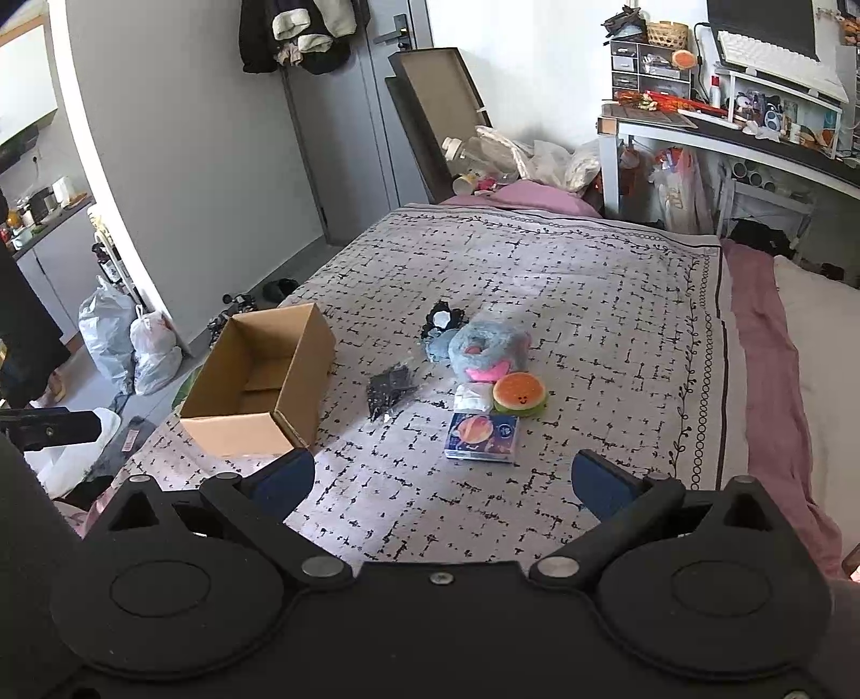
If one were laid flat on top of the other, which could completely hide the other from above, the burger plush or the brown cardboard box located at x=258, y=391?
the brown cardboard box
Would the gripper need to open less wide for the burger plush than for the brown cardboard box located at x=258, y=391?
yes
